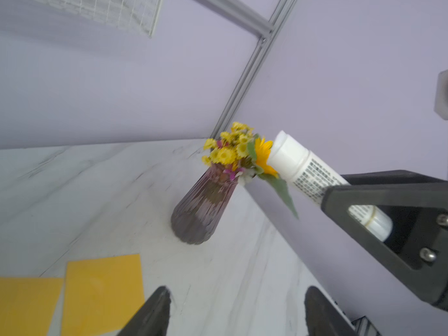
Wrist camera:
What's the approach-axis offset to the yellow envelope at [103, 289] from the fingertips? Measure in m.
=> Around 0.173 m forward.
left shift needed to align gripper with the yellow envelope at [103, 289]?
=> yes
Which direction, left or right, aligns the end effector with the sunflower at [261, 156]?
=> That's right.
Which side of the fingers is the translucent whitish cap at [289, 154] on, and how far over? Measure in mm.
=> Maybe 32 mm right.
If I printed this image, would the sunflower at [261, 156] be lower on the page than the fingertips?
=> No.
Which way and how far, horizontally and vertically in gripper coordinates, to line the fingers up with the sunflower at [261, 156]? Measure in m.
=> You'd move 0.034 m right and 0.042 m down.
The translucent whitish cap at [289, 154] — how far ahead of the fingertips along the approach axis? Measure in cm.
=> 6.8 cm ahead.
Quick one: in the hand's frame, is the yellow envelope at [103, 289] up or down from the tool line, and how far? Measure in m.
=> Move 0.224 m down.
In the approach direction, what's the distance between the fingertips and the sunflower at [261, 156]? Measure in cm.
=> Looks like 25.9 cm.
